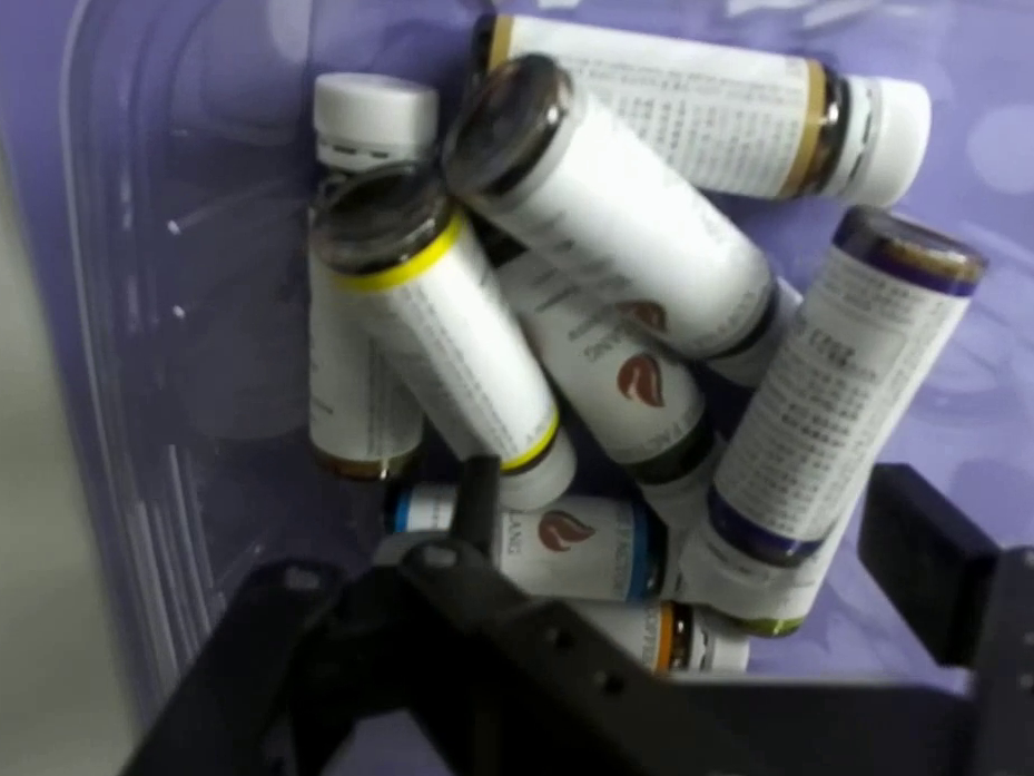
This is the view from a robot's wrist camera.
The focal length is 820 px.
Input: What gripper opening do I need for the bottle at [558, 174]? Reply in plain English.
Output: Something like 0.022 m.
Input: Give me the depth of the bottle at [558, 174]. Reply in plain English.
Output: Looks like 0.115 m.
